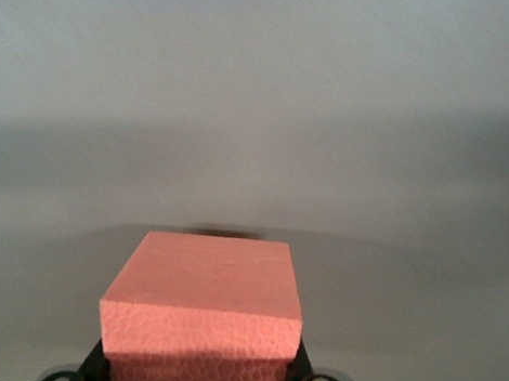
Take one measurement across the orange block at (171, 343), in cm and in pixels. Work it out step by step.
Real size ~ 5.8 cm
Opposite edges: (103, 343), (298, 343)
Apparent size = 298 - 103 = 195 px
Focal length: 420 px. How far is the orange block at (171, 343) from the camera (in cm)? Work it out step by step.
Depth = focal length * real size / apparent size = 420 * 5.8 / 195 = 12.5 cm
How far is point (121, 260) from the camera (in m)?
0.209
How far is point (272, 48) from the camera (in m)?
0.178
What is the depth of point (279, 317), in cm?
12.0
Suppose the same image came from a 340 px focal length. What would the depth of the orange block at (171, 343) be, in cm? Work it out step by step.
Depth = focal length * real size / apparent size = 340 * 5.8 / 195 = 10.1 cm
